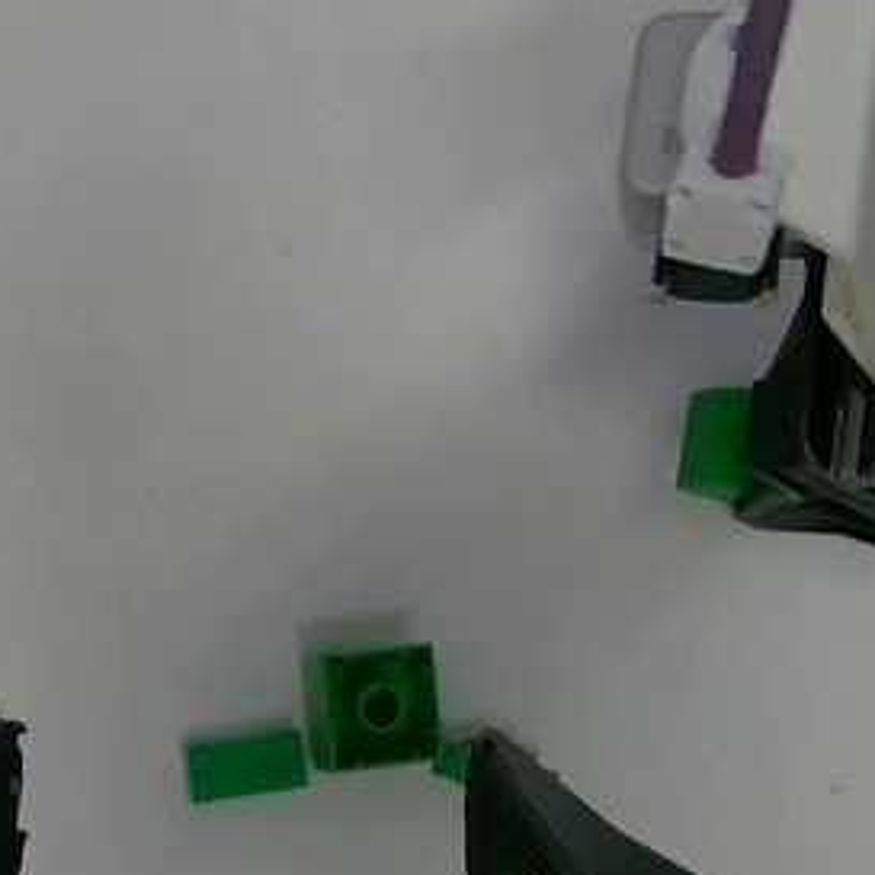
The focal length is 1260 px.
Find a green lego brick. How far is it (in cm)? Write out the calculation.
Location: (373, 700)
Opposite edges: (310, 713), (438, 703)
Apparent span = √((438 − 310)² + (713 − 703)²) = 128 px
Real span ≈ 3.5 cm
Depth = focal length × real span ÷ apparent span = 1260 × 3.5 ÷ 128 = 34.5 cm
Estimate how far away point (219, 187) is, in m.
0.36
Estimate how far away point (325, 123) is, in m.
0.37
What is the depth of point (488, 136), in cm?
37.8
